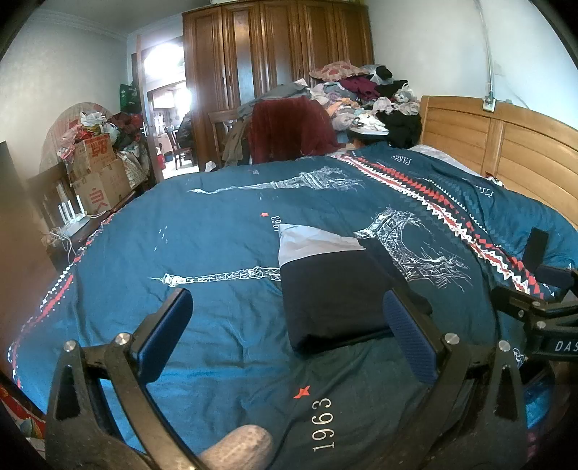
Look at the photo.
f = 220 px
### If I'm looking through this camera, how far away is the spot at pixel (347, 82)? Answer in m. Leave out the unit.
1.50

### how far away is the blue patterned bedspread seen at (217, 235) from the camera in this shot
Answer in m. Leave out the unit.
0.65

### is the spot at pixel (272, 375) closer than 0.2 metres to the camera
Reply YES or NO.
NO.

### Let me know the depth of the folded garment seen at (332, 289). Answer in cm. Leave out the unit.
40

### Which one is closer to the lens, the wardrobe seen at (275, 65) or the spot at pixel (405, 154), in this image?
spot at pixel (405, 154)

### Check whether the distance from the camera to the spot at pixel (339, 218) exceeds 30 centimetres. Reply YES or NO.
YES.

